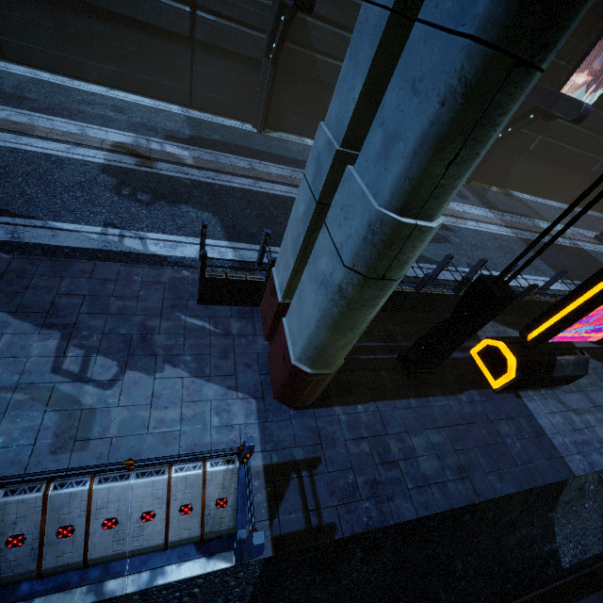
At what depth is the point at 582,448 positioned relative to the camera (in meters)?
6.32

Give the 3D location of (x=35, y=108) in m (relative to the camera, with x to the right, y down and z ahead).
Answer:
(-7.86, -5.69, 8.91)

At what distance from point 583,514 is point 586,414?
2153mm

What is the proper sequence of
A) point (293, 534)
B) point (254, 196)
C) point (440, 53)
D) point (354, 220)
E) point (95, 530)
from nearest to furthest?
point (440, 53) < point (354, 220) < point (95, 530) < point (293, 534) < point (254, 196)

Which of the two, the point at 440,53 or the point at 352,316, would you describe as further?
the point at 352,316

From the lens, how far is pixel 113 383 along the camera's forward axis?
4438mm

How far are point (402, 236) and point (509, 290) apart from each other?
3155 millimetres

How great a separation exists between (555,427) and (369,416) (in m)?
4.47

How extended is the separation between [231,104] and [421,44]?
42.7 feet

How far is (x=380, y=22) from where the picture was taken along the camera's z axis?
8.61 feet

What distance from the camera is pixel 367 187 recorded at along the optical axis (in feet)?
8.82

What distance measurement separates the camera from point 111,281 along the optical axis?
18.5ft

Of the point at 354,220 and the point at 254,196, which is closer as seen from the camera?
the point at 354,220

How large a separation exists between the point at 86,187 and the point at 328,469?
8.12 m

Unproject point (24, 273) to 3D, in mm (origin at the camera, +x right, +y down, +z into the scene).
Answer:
(-4779, -480, 5211)

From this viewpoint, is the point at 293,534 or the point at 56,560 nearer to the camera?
the point at 56,560

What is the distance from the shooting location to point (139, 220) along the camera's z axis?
698 centimetres

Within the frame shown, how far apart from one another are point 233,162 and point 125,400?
8691mm

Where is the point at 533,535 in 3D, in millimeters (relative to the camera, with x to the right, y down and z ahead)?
(4309, 4344, 5594)

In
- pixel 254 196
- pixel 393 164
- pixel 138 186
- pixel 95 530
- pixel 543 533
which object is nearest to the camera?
pixel 393 164

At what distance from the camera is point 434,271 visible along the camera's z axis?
8.11m

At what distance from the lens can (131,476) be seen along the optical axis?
318 centimetres

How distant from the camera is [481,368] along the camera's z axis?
675cm
